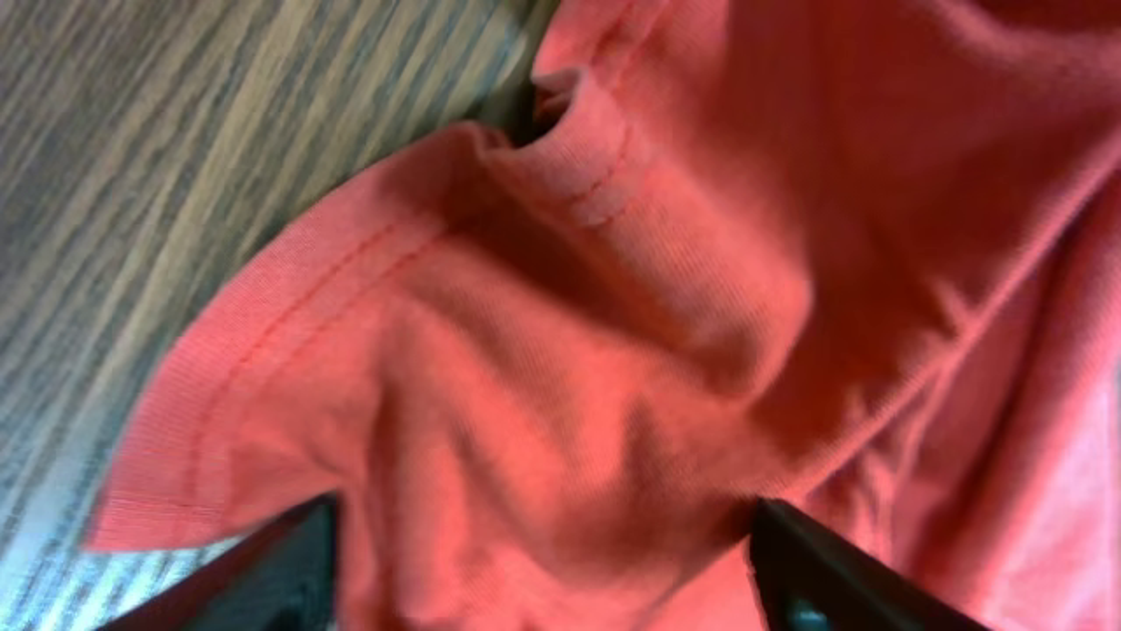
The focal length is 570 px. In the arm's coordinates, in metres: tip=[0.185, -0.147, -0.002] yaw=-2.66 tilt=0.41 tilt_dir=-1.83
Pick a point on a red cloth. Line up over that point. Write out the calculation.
Red cloth: at (697, 307)
Going straight down, the gripper lands at: (549, 513)
Gap right in the image ≈ 0.023 m
Gap up in the image ≈ 0.035 m
Image right, in the arm's axes = (cos(yaw), sin(yaw)) = (cos(-2.66), sin(-2.66)) = (-0.886, -0.463)
Image up, in the arm's axes = (-sin(yaw), cos(yaw)) = (0.463, -0.886)
Move = gap right · image right + gap up · image up = 0.023 · (-0.886, -0.463) + 0.035 · (0.463, -0.886) = (-0.004, -0.042) m
Goal = tip + move = (0.185, -0.147) + (-0.004, -0.042) = (0.181, -0.189) m
Length of the move = √((-0.004)² + (-0.042)²) = 0.042 m
Lined up already (within 0.02 m)? 0.042 ≥ 0.02, so no
